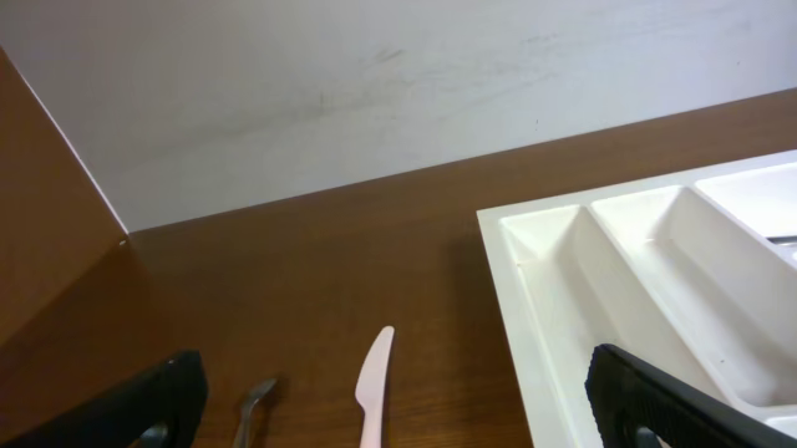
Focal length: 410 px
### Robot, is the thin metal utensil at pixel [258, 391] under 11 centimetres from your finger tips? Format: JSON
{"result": false}

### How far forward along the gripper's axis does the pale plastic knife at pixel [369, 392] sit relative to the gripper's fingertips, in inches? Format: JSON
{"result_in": 5.4}

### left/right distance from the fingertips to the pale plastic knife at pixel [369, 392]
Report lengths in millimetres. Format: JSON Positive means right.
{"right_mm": -22}

